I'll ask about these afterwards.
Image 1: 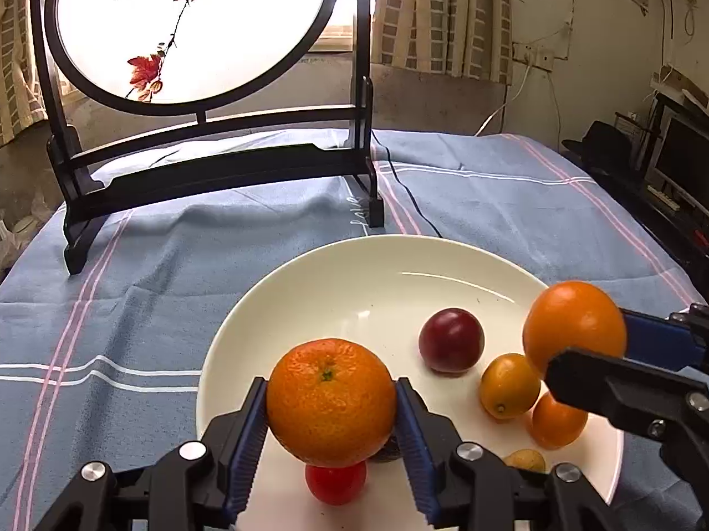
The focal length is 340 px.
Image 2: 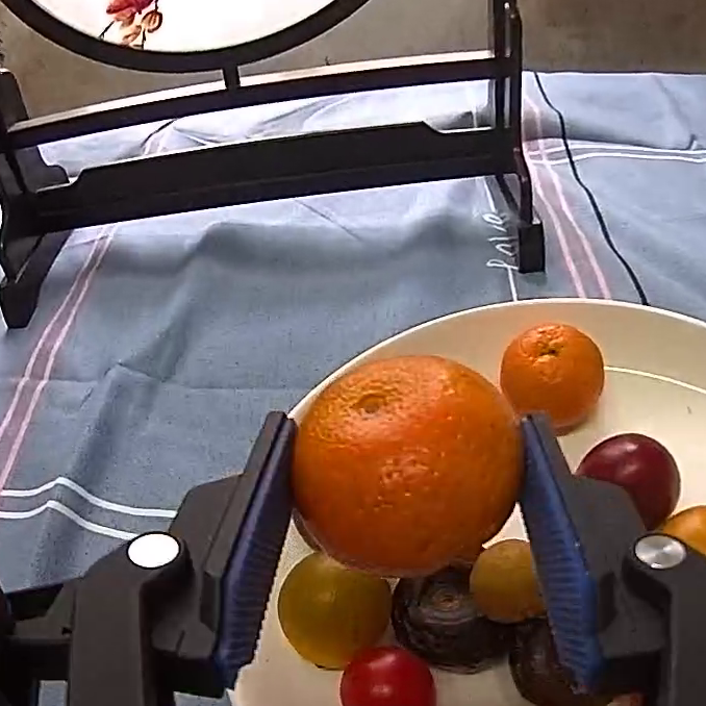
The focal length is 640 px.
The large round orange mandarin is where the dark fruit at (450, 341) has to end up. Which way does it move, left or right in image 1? Left
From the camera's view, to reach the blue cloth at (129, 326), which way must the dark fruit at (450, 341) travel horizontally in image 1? Left
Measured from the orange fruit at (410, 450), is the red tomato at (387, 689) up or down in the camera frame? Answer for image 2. Down
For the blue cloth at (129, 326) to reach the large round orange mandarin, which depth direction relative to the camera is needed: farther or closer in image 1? Closer
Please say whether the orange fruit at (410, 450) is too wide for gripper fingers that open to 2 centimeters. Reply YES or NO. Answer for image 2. YES
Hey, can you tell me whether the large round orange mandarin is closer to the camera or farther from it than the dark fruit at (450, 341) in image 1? Closer
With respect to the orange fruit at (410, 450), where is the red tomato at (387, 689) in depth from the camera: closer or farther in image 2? Farther
